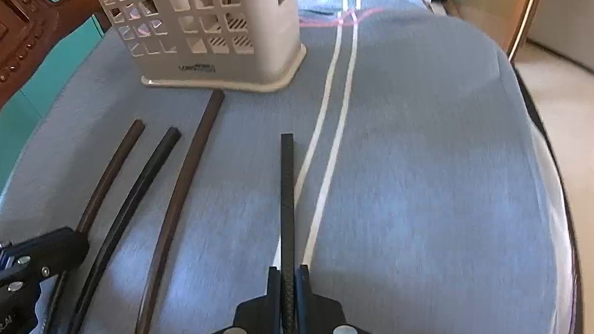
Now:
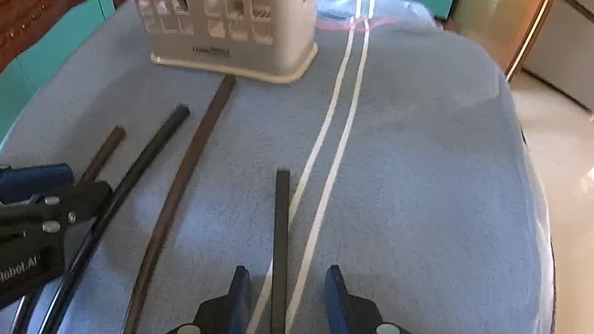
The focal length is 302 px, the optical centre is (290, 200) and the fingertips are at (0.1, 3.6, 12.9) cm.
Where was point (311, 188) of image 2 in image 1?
[304, 200]
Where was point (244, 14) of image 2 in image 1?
[220, 28]
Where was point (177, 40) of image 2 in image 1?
[162, 61]
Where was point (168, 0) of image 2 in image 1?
[146, 23]
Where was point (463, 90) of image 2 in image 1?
[460, 76]
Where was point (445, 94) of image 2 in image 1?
[442, 83]
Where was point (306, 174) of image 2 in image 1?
[299, 186]
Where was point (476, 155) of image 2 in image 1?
[481, 147]
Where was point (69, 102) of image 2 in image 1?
[64, 139]
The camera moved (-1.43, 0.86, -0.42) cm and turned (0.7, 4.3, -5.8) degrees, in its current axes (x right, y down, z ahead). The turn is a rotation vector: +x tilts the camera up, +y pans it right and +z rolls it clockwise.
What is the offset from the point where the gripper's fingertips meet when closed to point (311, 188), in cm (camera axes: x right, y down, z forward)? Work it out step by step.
Match in image 1: (304, 200)
Lens distortion: small
With the camera's turn undone = (304, 200) rotated by (-0.7, -4.3, 5.8) degrees = (281, 204)
Parallax in x = 281 - 311 = -30 px
Pixels from centre = 281 - 290 = -9 px
Depth = (focal length × move right - pixels from centre × move ahead) / parallax = (302 × (-1.43) - (-9) × (-0.42)) / (-30) = (-431.86 - 3.78) / (-30) = -435.64 / (-30) = 14.5 cm
Right of the camera = (x - centre x) × depth / focal length = (311 - 290) × 14.5 / 302 = 1.0 cm
Down from the camera = (y - centre y) × depth / focal length = (188 - 200) × 14.5 / 302 = -0.6 cm
Offset = (right, down, depth) - fingertips = (1.0, -0.6, 14.5) - (0.1, 3.6, 12.9) = (0.9, -4.2, 1.6) cm
Between the fingers? no
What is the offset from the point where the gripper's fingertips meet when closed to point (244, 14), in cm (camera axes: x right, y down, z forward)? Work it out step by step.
Match in image 1: (220, 28)
Lens distortion: large, but it has little effect on this depth
With the camera's turn undone = (220, 28) rotated by (-0.7, -4.3, 5.8) degrees = (214, 22)
Parallax in x = 214 - 244 = -30 px
Pixels from centre = 214 - 290 = -76 px
Depth = (focal length × move right - pixels from centre × move ahead) / parallax = (302 × (-1.43) - (-76) × (-0.42)) / (-30) = (-431.86 - 31.92) / (-30) = -463.78 / (-30) = 15.5 cm
Right of the camera ≈ -2.8 cm
Down from the camera ≈ -11.2 cm
Offset = (right, down, depth) - fingertips = (-2.8, -11.2, 15.5) - (0.1, 3.6, 12.9) = (-2.9, -14.8, 2.6) cm
Between the fingers? no
